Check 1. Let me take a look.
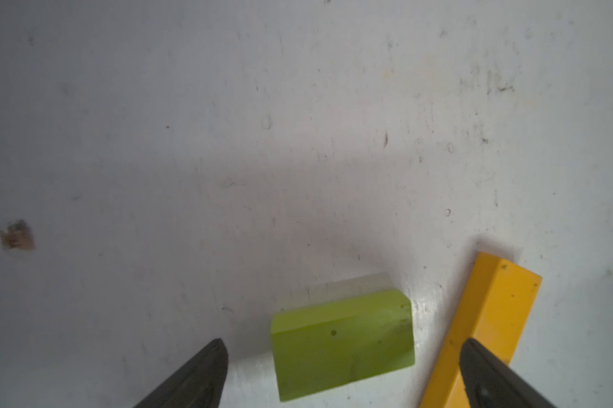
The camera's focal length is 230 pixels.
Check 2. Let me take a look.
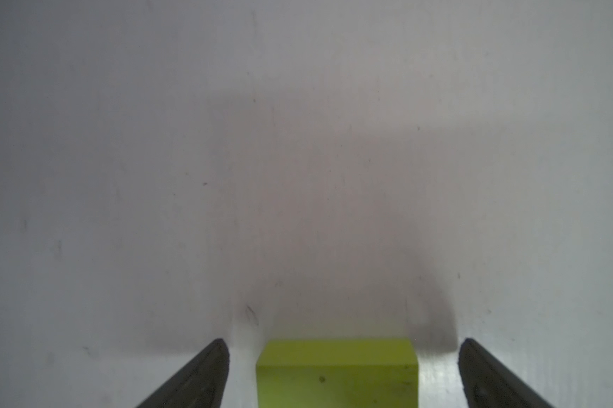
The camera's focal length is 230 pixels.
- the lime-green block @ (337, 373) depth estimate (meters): 0.085
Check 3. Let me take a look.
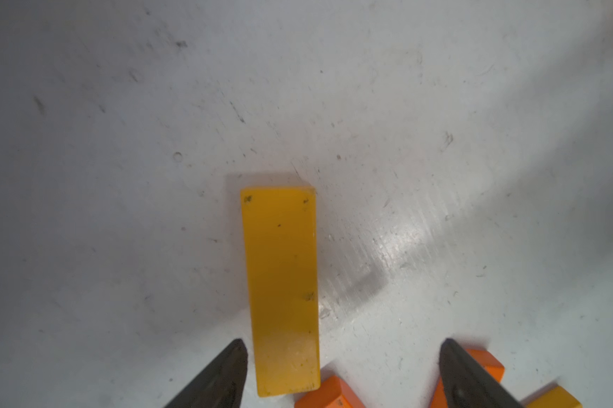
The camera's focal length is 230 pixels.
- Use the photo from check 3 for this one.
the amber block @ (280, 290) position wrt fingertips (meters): left by 0.022, up by 0.013, forward by 0.014
